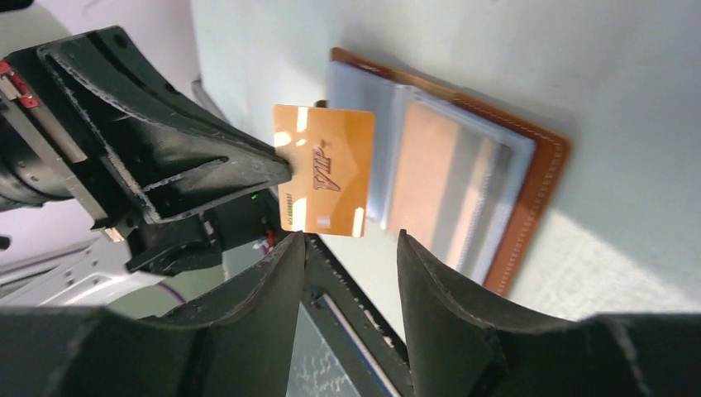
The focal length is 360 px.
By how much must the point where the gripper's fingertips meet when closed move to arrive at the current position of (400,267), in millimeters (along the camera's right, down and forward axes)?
(20, 10, -12)

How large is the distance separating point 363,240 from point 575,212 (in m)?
0.17

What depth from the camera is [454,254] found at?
18.3cm

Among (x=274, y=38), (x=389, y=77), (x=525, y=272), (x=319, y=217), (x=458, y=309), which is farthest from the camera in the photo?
(x=274, y=38)

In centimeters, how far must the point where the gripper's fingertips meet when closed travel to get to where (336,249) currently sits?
18.2

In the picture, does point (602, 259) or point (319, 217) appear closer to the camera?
point (602, 259)

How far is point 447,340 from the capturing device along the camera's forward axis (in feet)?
0.23

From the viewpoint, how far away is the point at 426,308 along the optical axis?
3.57 inches

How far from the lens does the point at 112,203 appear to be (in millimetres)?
195

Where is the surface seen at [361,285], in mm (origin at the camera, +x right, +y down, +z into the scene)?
(7, 75, 307)

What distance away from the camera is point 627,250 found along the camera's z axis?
12.5 centimetres

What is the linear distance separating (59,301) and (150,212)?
9.93 inches

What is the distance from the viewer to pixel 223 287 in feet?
0.29

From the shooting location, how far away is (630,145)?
0.381 ft

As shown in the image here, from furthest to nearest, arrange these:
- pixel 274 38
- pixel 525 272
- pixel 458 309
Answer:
pixel 274 38, pixel 525 272, pixel 458 309

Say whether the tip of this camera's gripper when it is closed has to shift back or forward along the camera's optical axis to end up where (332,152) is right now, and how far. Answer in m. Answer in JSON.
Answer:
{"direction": "forward", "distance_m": 0.049}

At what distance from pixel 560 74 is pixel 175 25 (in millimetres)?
581

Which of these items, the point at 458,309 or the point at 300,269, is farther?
the point at 300,269

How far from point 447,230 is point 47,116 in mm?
197

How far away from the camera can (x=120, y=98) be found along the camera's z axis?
6.70 inches

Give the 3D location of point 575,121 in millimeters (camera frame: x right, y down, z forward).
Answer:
(80, -28, 128)

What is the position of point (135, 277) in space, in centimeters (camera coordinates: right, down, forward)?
(-22.1, 8.0, 35.8)

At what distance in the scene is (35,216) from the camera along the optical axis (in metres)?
0.58

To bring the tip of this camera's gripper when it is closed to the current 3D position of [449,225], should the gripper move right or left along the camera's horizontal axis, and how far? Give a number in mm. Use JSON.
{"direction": "right", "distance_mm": 50}

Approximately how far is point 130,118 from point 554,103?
0.654 ft

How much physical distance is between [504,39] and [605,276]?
10.0cm

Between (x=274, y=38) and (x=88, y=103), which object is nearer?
(x=88, y=103)
